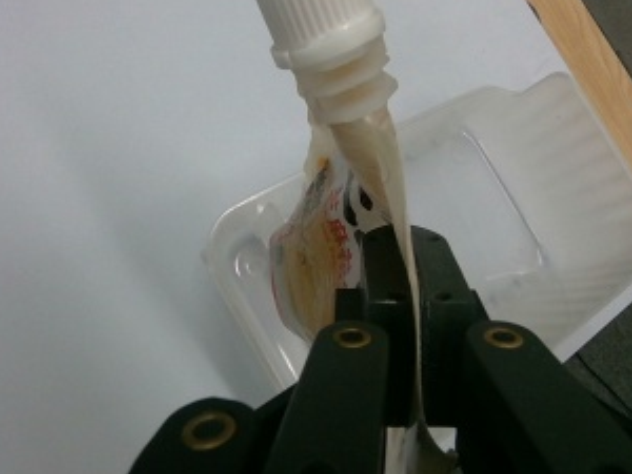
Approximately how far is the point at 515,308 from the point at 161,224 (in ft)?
0.79

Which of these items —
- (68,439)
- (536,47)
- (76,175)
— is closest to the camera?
(68,439)

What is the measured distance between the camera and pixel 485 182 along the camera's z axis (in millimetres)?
332

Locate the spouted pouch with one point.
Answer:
(321,243)

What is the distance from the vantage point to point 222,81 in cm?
30.9

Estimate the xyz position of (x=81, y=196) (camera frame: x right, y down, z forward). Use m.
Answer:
(-0.134, -0.023, 0.276)

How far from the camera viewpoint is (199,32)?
1.025 feet

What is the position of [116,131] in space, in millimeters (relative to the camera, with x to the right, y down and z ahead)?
(-119, -64, 288)

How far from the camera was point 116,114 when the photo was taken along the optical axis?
11.41 inches

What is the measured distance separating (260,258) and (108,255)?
0.09 m

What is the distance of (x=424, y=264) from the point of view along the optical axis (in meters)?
0.09

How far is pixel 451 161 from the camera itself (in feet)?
1.08

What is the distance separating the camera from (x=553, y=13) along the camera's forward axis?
410 mm

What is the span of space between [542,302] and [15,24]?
379 mm

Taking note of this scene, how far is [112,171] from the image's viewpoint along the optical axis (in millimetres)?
282

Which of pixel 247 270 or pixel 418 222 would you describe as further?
pixel 418 222

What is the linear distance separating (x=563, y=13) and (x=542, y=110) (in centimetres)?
21.1

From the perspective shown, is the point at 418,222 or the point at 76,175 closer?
the point at 76,175
